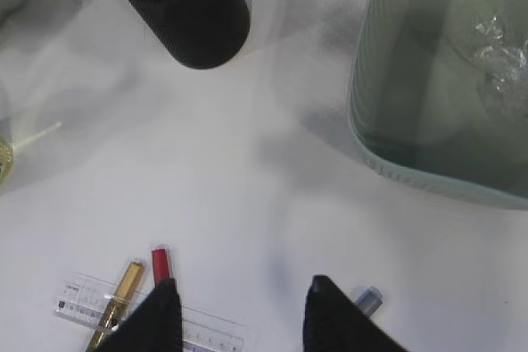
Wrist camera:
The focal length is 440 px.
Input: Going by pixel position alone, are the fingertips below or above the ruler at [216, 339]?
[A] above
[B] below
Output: A
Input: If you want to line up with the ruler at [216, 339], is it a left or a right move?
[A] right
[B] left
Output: B
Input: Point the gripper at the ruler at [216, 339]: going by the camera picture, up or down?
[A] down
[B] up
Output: A
